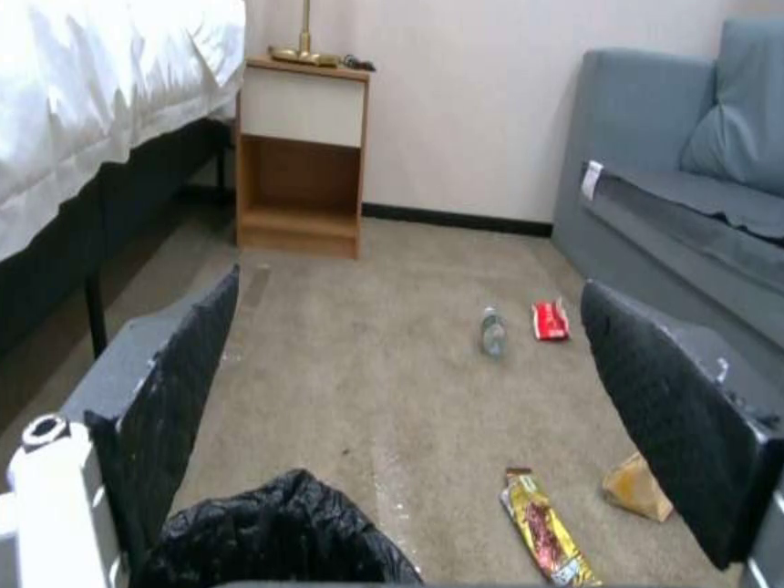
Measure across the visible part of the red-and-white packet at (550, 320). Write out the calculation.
True size ≈ 8.7 cm
Opposite edges: (533, 324), (566, 318)
Apparent size = sqrt((566 - 533)^2 + (324 - 318)^2) = 34 px
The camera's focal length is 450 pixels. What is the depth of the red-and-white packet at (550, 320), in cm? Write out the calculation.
Distance from the camera = focal length * true size / apparent size = 450 * 8.7 / 34 = 115.1 cm
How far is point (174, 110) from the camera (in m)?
0.955
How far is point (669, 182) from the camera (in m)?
1.327
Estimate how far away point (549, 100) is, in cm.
173.8
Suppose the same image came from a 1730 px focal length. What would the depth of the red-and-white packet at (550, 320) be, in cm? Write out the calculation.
Distance from the camera = focal length * true size / apparent size = 1730 * 8.7 / 34 = 442.7 cm
